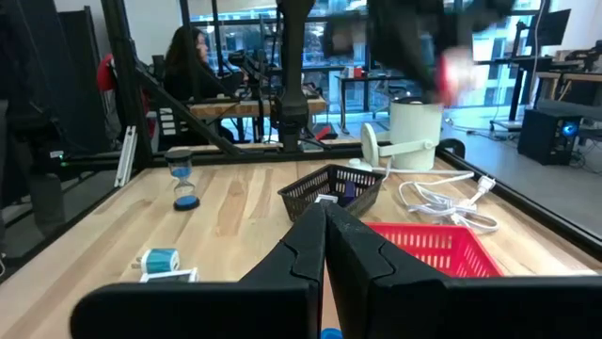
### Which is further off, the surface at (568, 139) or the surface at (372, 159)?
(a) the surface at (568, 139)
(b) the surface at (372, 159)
(a) the surface at (568, 139)

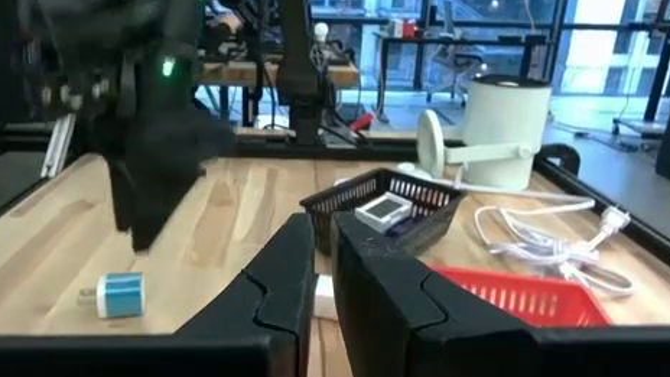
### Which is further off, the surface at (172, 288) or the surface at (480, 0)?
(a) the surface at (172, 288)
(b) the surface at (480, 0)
(b) the surface at (480, 0)

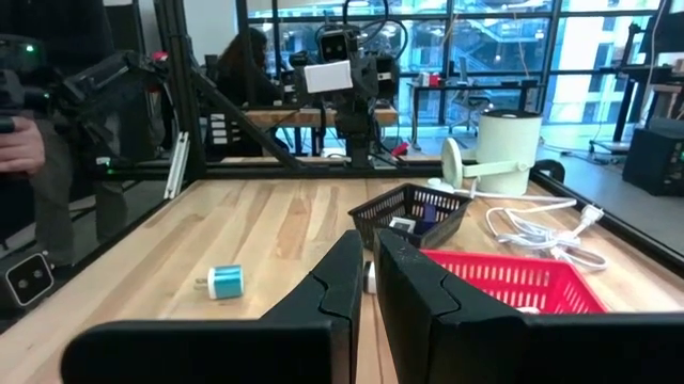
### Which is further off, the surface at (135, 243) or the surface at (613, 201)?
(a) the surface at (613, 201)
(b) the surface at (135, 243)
(a) the surface at (613, 201)

